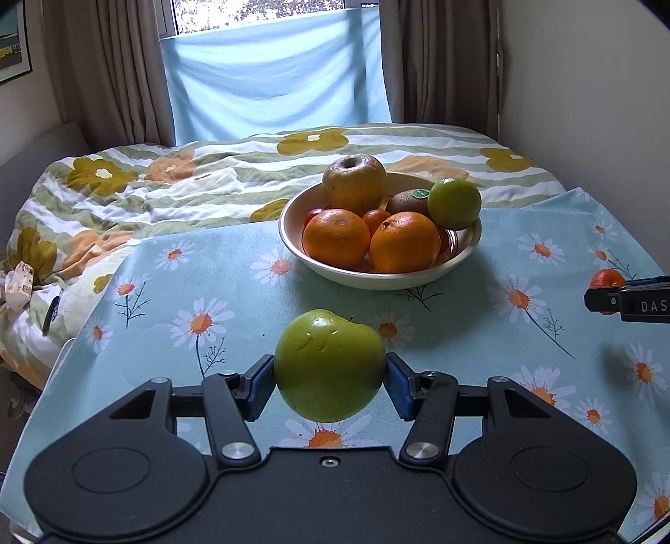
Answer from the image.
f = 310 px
distance between the surface at 283,273 and the surface at 526,191:
73.9 centimeters.
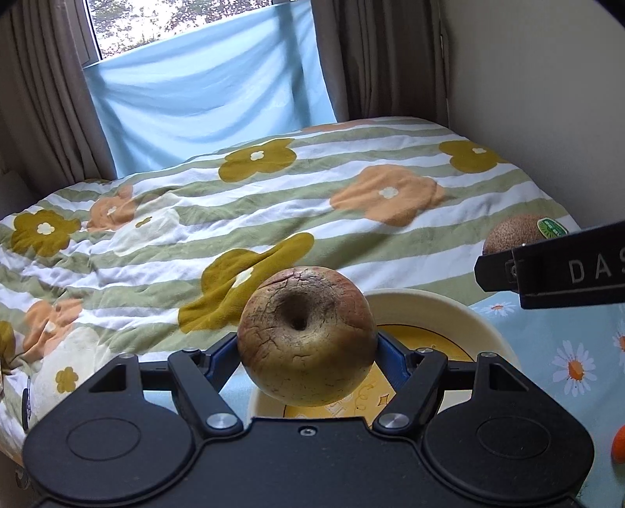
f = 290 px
distance between the surface at 124,147 and the surface at 171,133:
27.4 centimeters.
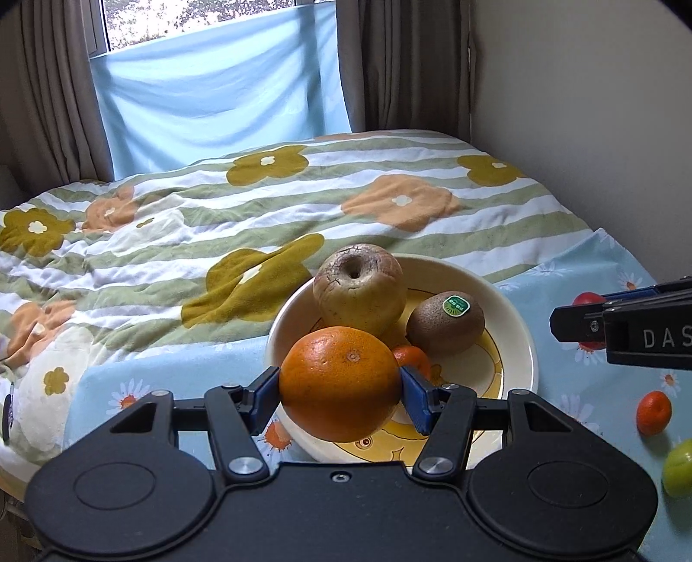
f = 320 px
distance between the surface at 341,57 and the surface at 156,81:
79.8 centimeters.
